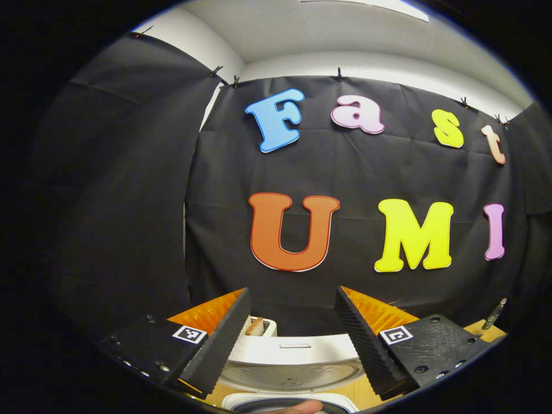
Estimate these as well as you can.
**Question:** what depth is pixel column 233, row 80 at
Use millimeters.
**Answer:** 760

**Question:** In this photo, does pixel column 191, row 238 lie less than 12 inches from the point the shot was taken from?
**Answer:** no

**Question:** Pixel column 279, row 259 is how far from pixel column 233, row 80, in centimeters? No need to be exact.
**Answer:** 103

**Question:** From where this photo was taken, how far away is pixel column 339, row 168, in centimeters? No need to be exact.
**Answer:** 61

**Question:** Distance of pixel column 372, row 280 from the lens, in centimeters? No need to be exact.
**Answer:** 53

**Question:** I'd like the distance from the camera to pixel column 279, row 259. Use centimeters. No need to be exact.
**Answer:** 60

